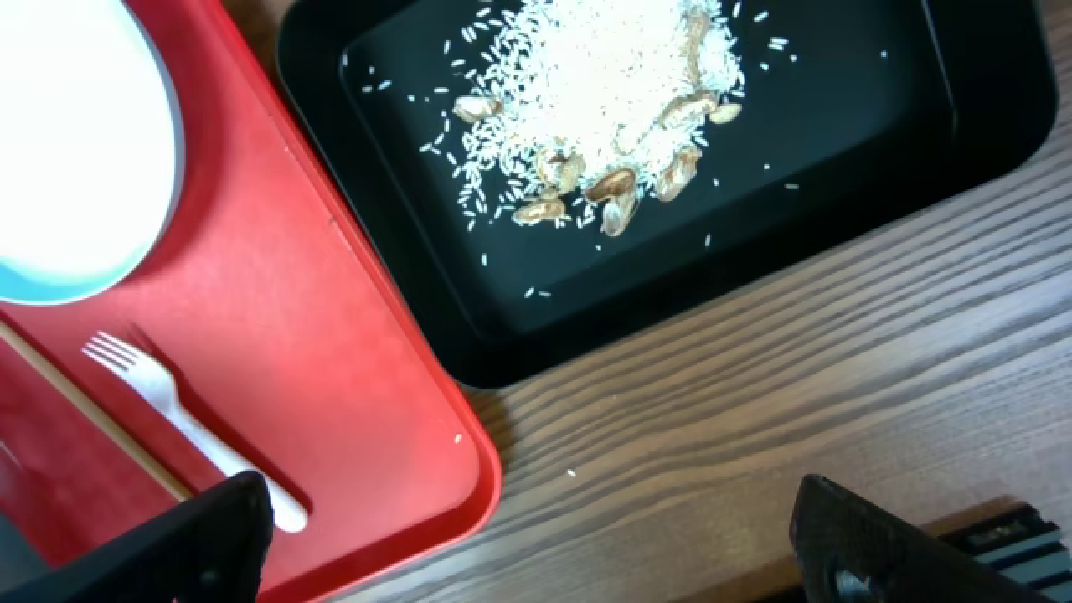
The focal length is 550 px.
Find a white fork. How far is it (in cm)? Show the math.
Position in the image: (136, 367)
Opposite edges: (96, 335), (305, 521)
Span in the image = √((305 − 96)² + (521 − 335)²) = 280 px
Actual span ≈ 16.3 cm
Distance from the camera = focal length × actual span / span in the image = 550 × 16.3 / 280 = 32.0 cm
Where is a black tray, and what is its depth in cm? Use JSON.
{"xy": [910, 109], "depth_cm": 24.5}
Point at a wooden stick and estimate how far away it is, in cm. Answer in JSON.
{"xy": [94, 412], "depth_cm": 32.3}
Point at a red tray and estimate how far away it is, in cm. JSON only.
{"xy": [258, 302], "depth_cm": 29.8}
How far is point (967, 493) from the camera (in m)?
0.29
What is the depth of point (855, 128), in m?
0.25
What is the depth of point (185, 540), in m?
0.07
